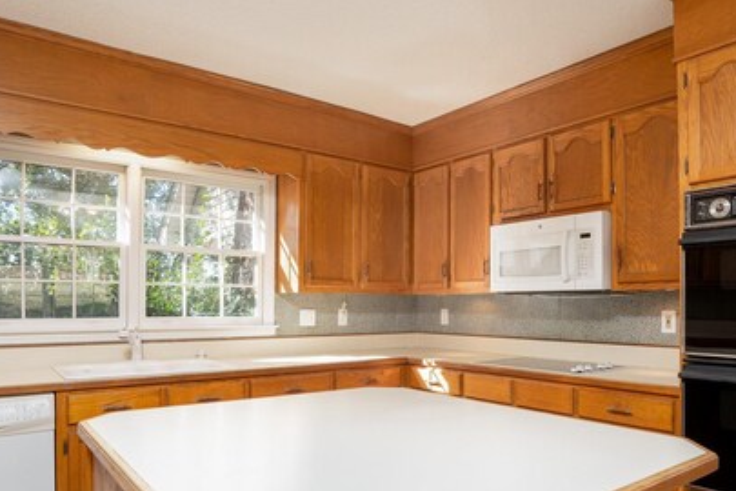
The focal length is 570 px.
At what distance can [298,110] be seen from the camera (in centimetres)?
379

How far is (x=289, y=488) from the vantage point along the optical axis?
0.97 m

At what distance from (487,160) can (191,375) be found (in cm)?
221

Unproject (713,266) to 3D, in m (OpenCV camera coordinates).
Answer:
(1.32, 0.08, 2.13)

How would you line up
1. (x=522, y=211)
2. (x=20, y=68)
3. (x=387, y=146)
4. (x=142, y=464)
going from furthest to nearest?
(x=387, y=146), (x=522, y=211), (x=20, y=68), (x=142, y=464)

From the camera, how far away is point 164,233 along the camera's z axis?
11.8 ft

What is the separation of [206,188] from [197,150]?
0.47 metres

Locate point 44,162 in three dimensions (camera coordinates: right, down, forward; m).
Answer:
(-1.73, -0.43, 3.24)

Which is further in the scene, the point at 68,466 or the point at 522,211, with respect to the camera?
the point at 522,211

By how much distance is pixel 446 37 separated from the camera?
2885 mm

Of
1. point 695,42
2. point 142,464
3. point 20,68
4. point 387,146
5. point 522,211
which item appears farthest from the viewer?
point 387,146

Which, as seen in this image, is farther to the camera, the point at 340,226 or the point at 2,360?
the point at 340,226

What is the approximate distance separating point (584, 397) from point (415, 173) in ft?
7.26

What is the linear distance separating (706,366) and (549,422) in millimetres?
1019

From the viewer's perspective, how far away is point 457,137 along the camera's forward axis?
13.1 feet

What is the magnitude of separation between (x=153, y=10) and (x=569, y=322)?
275cm

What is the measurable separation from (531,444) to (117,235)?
2.87 meters

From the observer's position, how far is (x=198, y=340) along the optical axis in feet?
11.6

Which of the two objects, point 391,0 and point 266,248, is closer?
point 391,0

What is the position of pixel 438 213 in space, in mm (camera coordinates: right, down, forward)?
(507, -216, 4061)

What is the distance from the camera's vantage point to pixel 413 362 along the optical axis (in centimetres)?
363

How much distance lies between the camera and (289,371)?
3160 mm

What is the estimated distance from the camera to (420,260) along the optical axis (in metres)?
4.16
